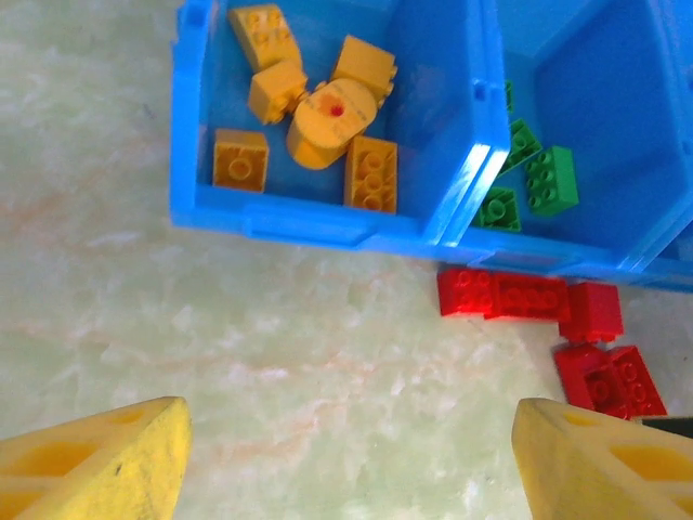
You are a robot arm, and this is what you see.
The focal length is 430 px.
**Question:** Suppose the photo is turned upside down. Does the green brick at (525, 145) end up nearer the bottom than the studded red lego at (596, 322)?
A: no
B: yes
**Answer:** B

**Question:** After mirroring the image left-to-right, on which side of the gripper, left or right, would the green lego at (552, 186) sit?
A: right
B: left
**Answer:** B

**Question:** Suppose the image is mirrored so that its top and bottom trade places. Is the studded red lego at (596, 322) then on the right or left side?
A: left
B: right
**Answer:** B

